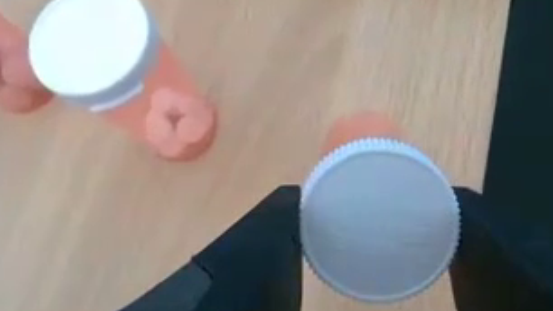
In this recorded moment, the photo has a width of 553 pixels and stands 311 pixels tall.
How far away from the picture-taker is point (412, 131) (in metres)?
0.170

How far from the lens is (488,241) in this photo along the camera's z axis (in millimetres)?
86

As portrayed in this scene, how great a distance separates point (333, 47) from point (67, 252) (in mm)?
100

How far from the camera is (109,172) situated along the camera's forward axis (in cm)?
18.3

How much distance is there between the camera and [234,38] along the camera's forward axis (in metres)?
0.187

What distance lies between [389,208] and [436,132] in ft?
0.249

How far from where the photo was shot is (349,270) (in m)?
0.102

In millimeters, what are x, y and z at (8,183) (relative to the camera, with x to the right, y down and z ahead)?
(-82, 8, 188)

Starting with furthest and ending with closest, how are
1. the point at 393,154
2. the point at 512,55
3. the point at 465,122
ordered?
the point at 512,55
the point at 465,122
the point at 393,154

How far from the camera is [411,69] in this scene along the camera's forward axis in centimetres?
17.5

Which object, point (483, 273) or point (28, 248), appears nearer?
point (483, 273)

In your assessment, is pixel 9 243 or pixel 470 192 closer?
pixel 470 192

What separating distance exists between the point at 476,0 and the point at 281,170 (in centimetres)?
8.1

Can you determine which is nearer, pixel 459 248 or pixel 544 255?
pixel 544 255

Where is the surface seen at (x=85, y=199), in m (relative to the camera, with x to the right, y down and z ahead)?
(-0.057, 0.013, 0.182)

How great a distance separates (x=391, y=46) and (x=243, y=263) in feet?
0.391

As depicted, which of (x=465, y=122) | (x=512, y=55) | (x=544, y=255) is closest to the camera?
(x=544, y=255)

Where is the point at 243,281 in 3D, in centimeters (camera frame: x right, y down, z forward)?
(-0.4, 1.5, 7.2)

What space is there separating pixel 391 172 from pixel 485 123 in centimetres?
8.0

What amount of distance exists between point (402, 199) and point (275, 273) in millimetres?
32

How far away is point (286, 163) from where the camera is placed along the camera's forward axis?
175 mm

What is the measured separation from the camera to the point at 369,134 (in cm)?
17.1

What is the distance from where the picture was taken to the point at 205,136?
17.5 cm
